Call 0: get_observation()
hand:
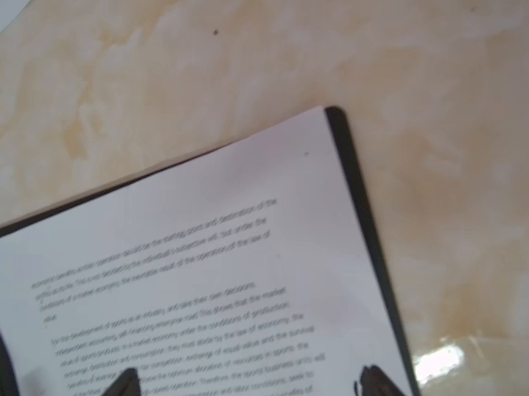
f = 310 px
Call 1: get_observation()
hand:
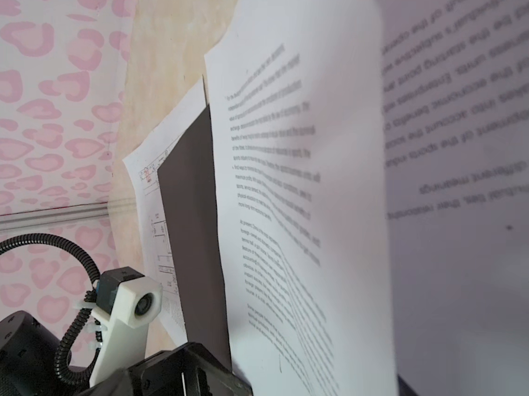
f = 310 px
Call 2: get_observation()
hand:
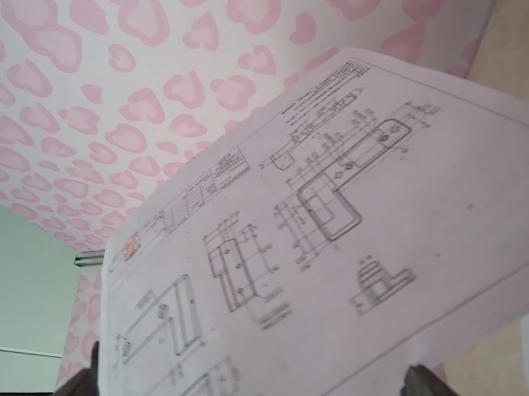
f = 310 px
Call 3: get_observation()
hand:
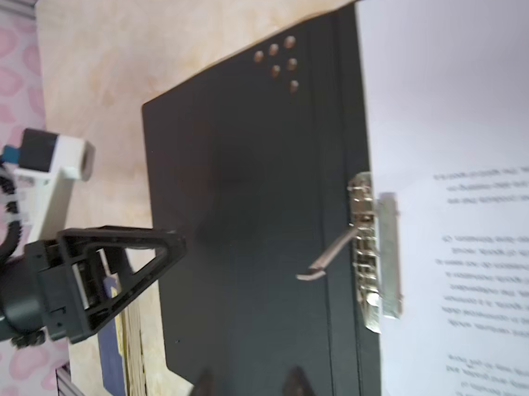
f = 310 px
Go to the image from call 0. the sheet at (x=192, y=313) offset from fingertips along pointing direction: 2.2 inches.
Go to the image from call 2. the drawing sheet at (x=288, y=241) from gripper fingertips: 2.5 inches.
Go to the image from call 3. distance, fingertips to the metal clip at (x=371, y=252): 5.5 inches.
